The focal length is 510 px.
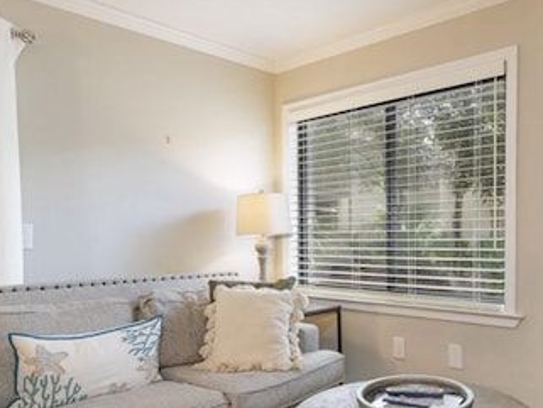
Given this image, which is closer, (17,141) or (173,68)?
(17,141)

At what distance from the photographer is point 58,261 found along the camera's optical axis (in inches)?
118

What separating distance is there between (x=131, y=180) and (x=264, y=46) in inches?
50.6

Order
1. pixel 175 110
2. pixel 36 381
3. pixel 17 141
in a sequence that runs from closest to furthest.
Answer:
pixel 36 381, pixel 17 141, pixel 175 110

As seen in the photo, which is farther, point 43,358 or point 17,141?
point 17,141

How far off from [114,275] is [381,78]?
2.00 meters

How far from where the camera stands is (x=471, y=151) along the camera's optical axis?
9.10 feet

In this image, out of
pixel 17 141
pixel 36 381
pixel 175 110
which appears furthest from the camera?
pixel 175 110

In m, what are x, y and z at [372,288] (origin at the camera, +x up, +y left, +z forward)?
(-0.56, -0.68, 3.30)

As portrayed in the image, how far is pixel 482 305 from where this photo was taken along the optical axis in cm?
264

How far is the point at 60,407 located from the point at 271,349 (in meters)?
0.90

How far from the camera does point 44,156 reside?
301cm

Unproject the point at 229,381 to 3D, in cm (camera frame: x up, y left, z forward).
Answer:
(-80, 18, 231)

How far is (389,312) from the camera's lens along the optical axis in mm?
3081

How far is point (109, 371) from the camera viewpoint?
2.25m

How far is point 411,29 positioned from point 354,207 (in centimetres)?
116

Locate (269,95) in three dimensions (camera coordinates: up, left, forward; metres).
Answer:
(0.80, -0.02, 4.01)

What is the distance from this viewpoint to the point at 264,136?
394 centimetres

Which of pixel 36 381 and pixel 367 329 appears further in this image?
pixel 367 329

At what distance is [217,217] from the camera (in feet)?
12.0

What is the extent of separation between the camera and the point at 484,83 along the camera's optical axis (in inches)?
107

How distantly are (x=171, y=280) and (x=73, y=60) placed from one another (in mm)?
1308

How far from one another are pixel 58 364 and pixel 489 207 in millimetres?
2169
